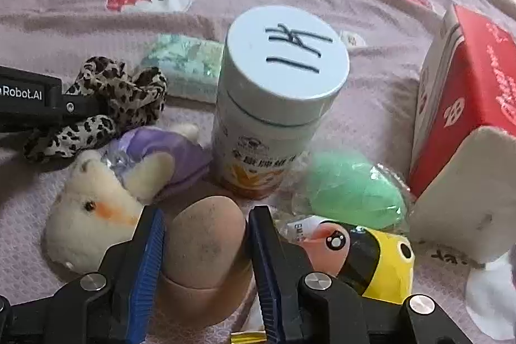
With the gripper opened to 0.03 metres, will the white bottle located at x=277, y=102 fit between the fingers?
No
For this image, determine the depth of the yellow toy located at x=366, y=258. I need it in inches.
5.0
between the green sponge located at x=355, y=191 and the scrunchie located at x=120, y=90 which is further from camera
scrunchie
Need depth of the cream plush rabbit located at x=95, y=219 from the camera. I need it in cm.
13.5
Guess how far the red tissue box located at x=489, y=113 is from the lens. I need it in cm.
12.0
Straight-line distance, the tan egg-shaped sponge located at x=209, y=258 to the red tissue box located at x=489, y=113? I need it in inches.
5.5
